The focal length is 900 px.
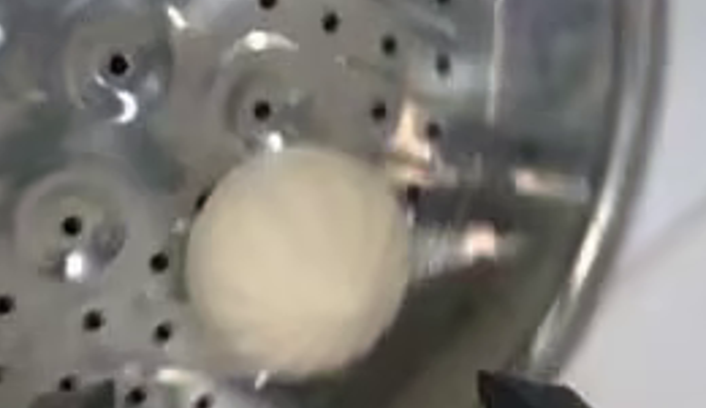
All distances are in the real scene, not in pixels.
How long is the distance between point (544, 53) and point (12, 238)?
182 millimetres

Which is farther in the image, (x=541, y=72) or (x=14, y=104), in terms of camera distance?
(x=541, y=72)

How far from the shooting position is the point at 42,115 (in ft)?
0.841

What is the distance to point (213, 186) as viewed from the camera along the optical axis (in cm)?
28.6

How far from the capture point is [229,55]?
0.282 m

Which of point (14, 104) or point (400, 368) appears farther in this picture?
point (400, 368)

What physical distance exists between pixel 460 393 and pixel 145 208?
116mm

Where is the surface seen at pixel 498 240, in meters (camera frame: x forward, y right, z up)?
(0.306, 0.048, -0.012)

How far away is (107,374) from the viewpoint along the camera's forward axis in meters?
0.285

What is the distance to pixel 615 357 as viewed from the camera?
563 millimetres

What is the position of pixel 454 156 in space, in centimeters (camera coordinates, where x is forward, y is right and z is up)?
(32.5, 3.5, 1.7)

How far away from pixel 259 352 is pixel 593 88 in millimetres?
133

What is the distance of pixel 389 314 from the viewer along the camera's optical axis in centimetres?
27.8

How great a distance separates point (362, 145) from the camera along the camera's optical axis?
12.28 inches

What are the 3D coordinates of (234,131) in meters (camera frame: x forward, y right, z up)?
(0.287, -0.039, 0.023)

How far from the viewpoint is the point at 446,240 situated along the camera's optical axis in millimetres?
320

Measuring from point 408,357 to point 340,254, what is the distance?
0.065 m

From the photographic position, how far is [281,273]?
0.845 ft

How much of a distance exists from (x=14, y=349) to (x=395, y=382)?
4.94 inches

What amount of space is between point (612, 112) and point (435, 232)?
0.075 meters
